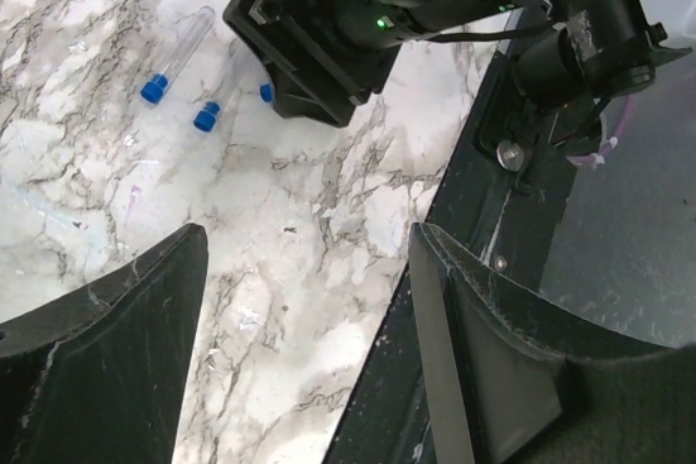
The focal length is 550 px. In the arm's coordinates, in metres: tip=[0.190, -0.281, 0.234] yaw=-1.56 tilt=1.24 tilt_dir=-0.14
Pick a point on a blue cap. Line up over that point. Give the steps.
Blue cap: pixel (156, 87)
Spot straight below the gripper: (173, 305)
Gap right in the picture ≈ -0.028 m
Gap up in the picture ≈ 0.136 m
Picture right, in the arm's axes = (cos(yaw), sin(yaw)) = (cos(-1.56), sin(-1.56)) = (0.011, -1.000)
Picture up, in the arm's axes = (-sin(yaw), cos(yaw)) = (1.000, 0.011)
Move = gap right * picture right + gap up * picture up = -0.028 * (0.011, -1.000) + 0.136 * (1.000, 0.011) = (0.136, 0.029) m
Goal = tip + move = (0.190, -0.281) + (0.136, 0.029) = (0.326, -0.252) m
Distance to move = sqrt(0.136^2 + 0.029^2) = 0.139 m
Lined up already (within 0.02 m)? 0.139 >= 0.02, so no
